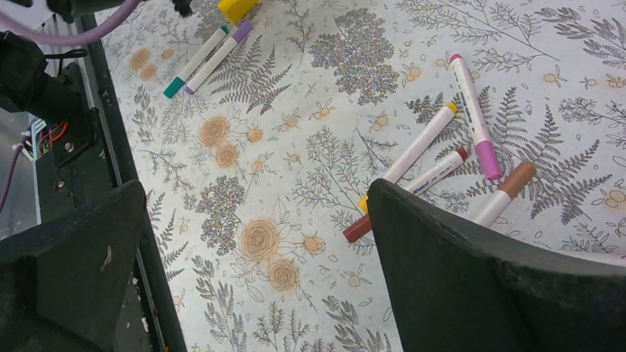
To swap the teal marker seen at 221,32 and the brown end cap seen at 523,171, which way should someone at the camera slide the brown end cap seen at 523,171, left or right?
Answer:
left
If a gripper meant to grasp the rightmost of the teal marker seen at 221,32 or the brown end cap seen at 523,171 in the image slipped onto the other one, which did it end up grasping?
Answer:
the teal marker
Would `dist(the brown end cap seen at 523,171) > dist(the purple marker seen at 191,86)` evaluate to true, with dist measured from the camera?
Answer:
no
